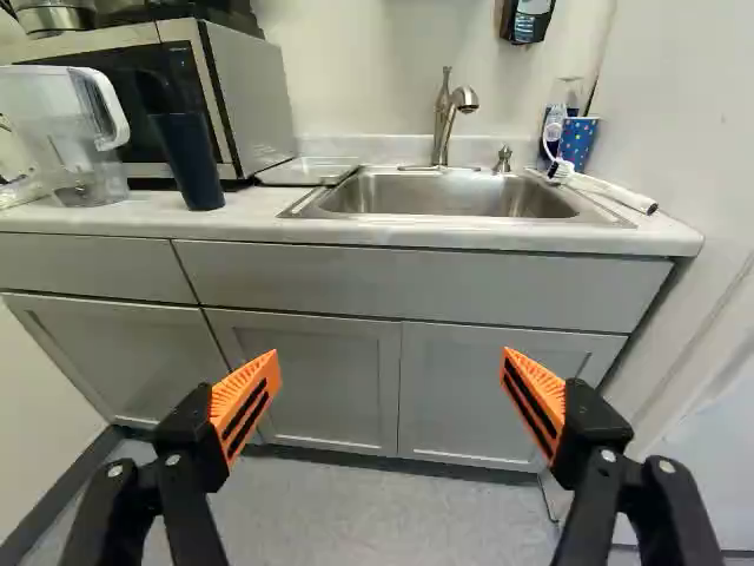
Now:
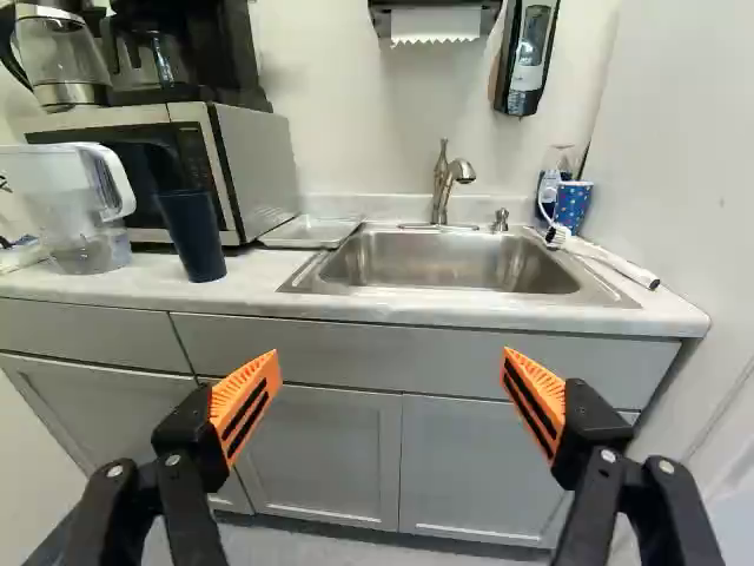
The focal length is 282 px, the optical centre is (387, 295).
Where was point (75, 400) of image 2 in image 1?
[85, 339]
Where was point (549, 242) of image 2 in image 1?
[551, 177]
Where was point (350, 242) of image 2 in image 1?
[349, 183]
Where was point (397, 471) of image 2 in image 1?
[397, 399]
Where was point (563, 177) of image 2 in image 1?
[570, 113]
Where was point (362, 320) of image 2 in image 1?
[363, 243]
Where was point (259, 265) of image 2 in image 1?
[258, 199]
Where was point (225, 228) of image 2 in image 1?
[221, 160]
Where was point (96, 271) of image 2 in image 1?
[95, 204]
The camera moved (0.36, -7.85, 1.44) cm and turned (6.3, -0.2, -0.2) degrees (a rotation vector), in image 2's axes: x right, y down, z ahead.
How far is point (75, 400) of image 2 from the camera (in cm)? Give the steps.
Same point in image 1: (85, 339)
Lens distortion: too large to triangulate
Depth ≈ 72.0 cm
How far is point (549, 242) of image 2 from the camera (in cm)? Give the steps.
Same point in image 1: (551, 177)
Lens distortion: small
Corrected for the turn = (551, 177) rotated by (-6.3, 0.2, 0.2) degrees = (546, 212)
Shift in y = 212 − 242 = -30 px
Pixels from centre = 212 − 295 = -83 px
Depth = (focal length × move down − pixels from centre × move ahead) ÷ shift = (282 × (-7.85) − (-83) × 1.44) ÷ (-30) = (-2213.7 − (-119.52)) ÷ (-30) = -2094.18 ÷ (-30) = 69.8 cm
